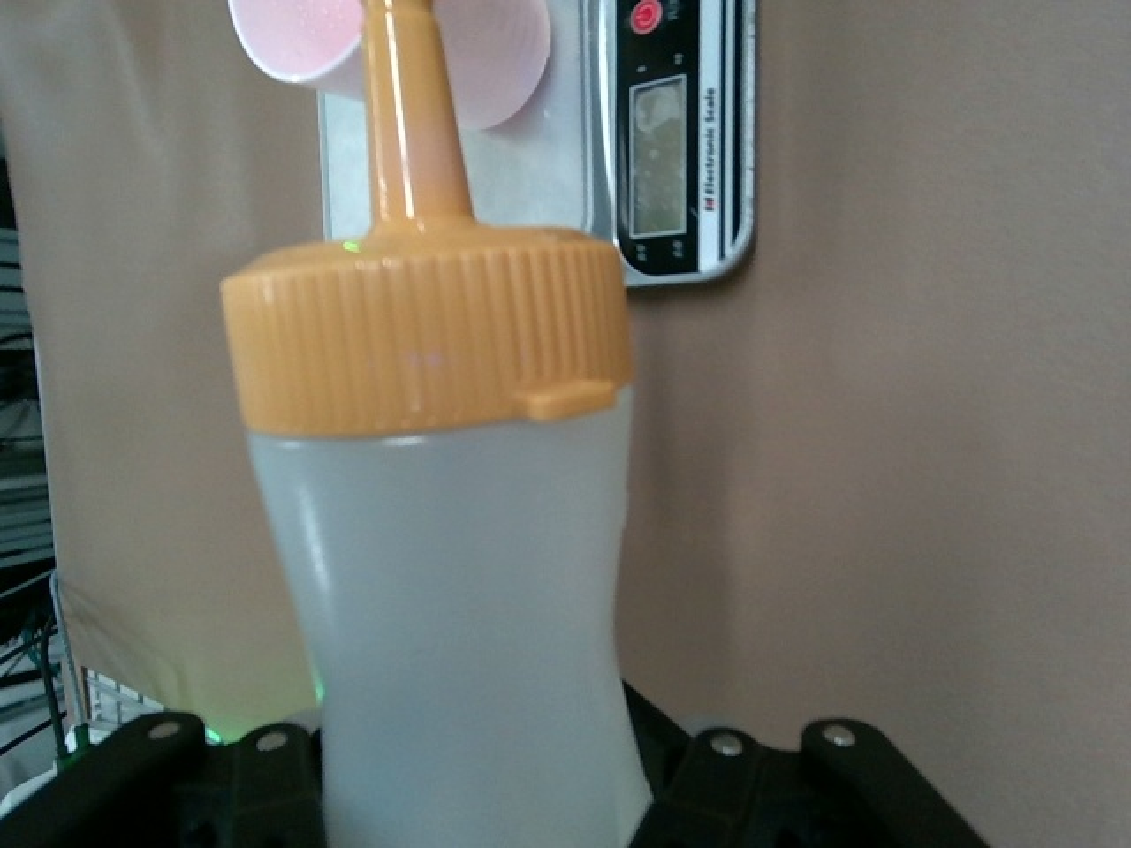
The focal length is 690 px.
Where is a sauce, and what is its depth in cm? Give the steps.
Position in the image: (442, 583)
Endpoints: (248, 433), (631, 418)
Apparent size = sqrt((631 - 248)**2 + (433 - 418)**2) = 383 px
True size ~ 4.6 cm
Distance = focal length * true size / apparent size = 690 * 4.6 / 383 = 8.3 cm
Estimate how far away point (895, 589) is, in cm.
23.6
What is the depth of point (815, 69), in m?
0.23
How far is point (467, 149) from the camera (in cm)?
27.6
